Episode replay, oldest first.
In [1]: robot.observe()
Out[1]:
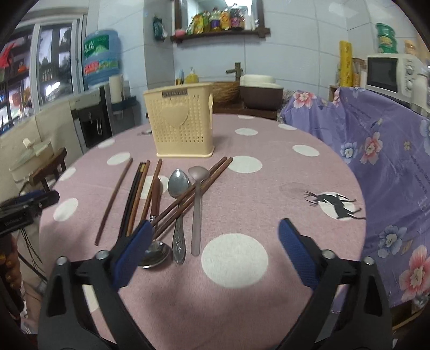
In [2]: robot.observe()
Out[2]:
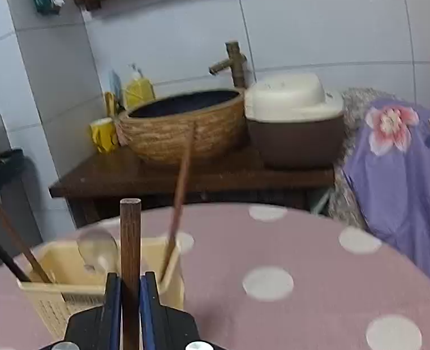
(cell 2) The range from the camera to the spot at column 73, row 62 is 43.7 inches.
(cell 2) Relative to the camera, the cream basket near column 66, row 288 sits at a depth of 10.1 inches.
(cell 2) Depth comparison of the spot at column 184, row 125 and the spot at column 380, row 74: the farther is the spot at column 380, row 74.
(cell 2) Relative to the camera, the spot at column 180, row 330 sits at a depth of 3.4 inches.
